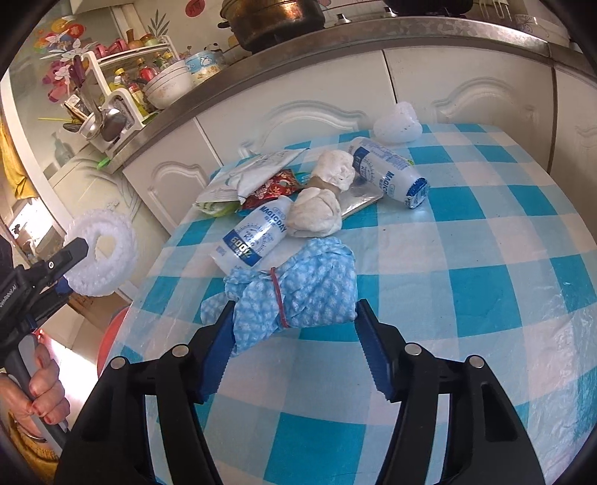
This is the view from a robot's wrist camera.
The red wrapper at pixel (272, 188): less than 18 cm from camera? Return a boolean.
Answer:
False
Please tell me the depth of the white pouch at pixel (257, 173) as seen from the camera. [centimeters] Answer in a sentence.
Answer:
The distance between the lens and the white pouch at pixel (257, 173) is 25.2 cm.
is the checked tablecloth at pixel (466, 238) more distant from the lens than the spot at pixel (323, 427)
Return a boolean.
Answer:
True
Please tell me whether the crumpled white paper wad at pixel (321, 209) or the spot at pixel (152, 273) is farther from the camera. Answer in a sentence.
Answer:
Of the crumpled white paper wad at pixel (321, 209) and the spot at pixel (152, 273), the more remote from the camera is the spot at pixel (152, 273).
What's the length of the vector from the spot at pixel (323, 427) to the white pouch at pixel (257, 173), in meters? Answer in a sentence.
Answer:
As the crow flies, the spot at pixel (323, 427) to the white pouch at pixel (257, 173) is 0.251 m.
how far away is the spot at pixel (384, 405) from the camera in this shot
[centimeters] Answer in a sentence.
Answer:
From the viewpoint of this photo, the spot at pixel (384, 405) is 10.7 cm away.
